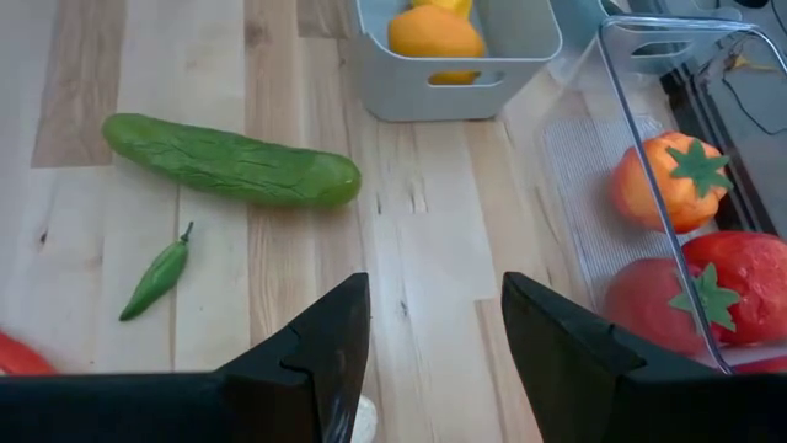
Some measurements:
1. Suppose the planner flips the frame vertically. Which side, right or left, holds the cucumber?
Left
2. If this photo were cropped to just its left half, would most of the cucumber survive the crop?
Yes
